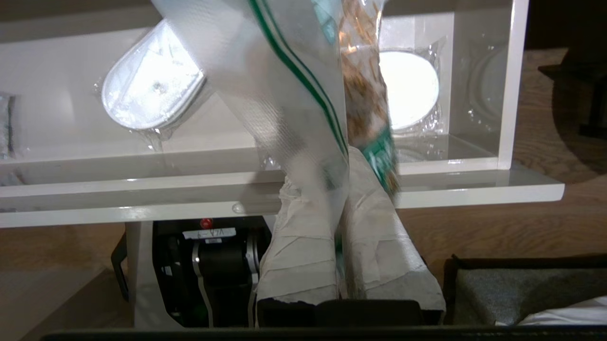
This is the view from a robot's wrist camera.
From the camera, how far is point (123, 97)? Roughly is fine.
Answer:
49 cm
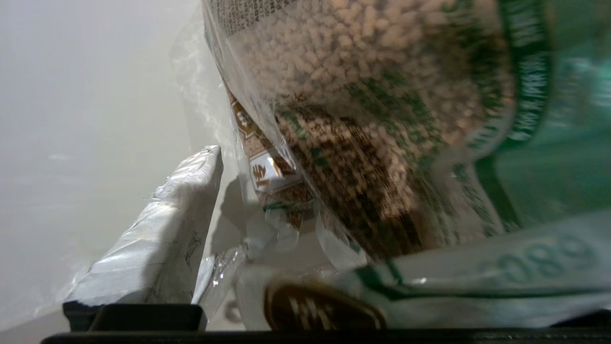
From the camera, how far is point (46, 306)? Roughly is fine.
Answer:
39 cm
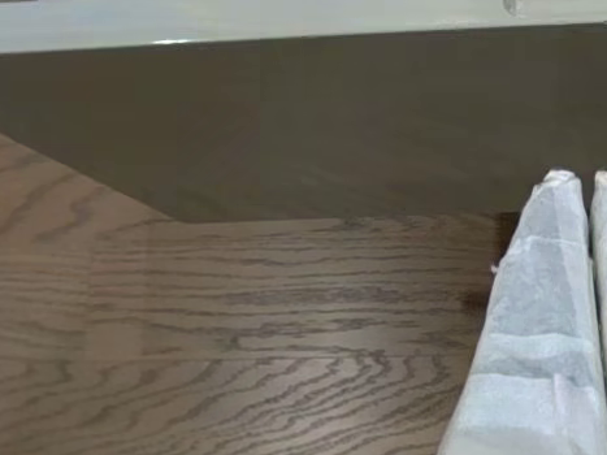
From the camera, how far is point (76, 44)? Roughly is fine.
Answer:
31 cm
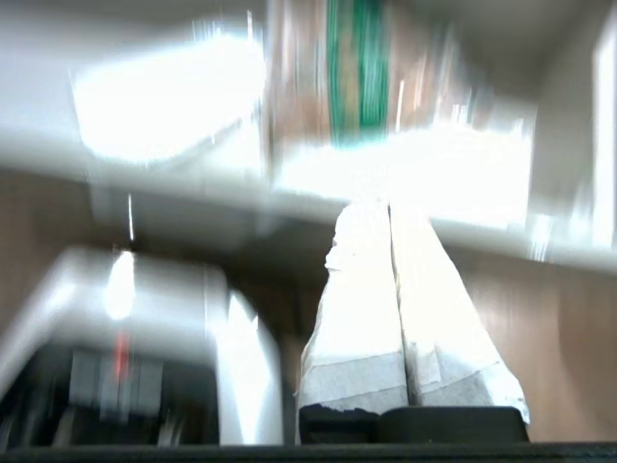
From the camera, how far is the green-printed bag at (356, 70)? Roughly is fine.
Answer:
45 cm
